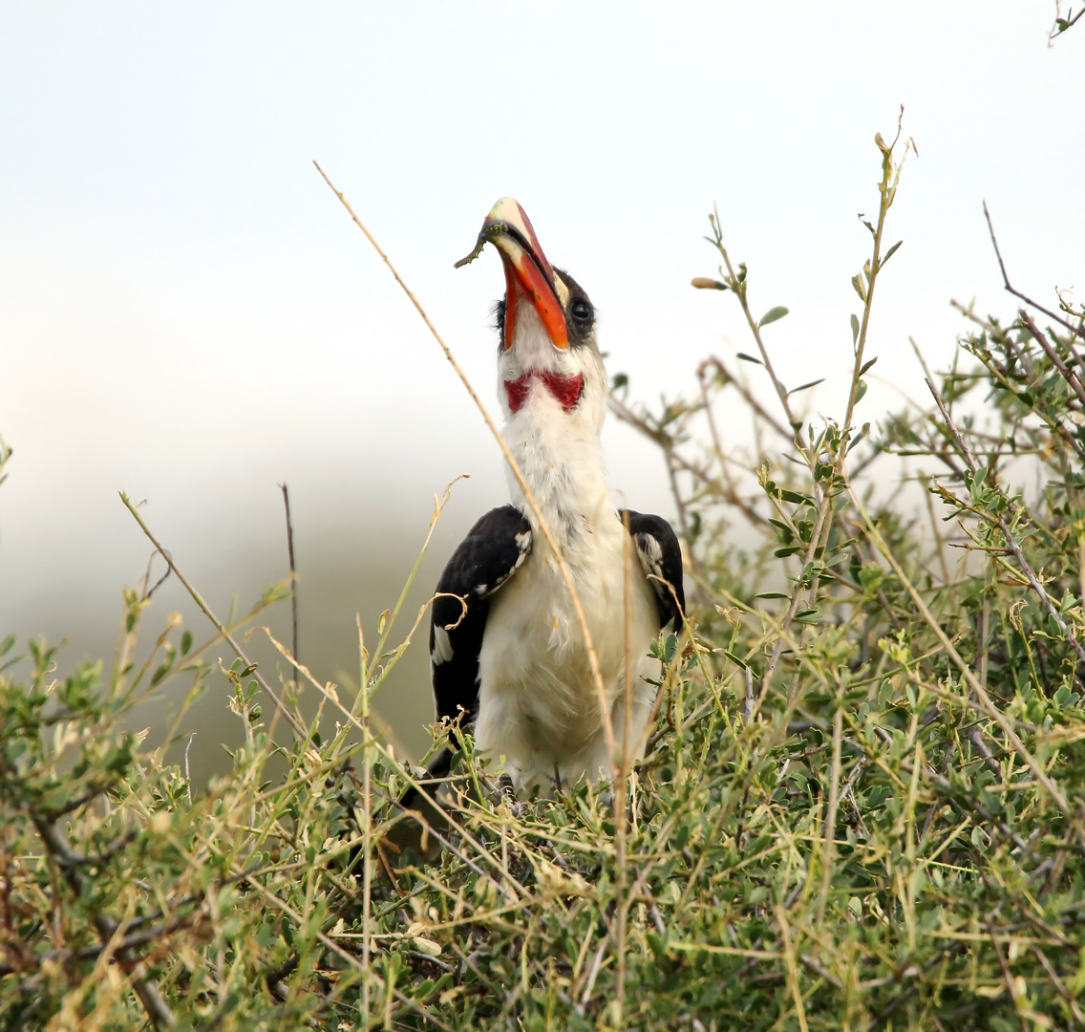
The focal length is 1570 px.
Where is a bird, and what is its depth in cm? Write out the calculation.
Pixel: (519, 570)
Edges: (510, 198), (549, 788)
Size in pixels = √((549 − 510)² + (788 − 198)²) = 591 px
Real size ≈ 32.1 cm
Depth = focal length × real size ÷ size in pixels = 1570 × 32.1 ÷ 591 = 85.3 cm
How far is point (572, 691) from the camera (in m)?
0.84
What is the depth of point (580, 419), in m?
0.87
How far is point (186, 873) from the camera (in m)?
0.52
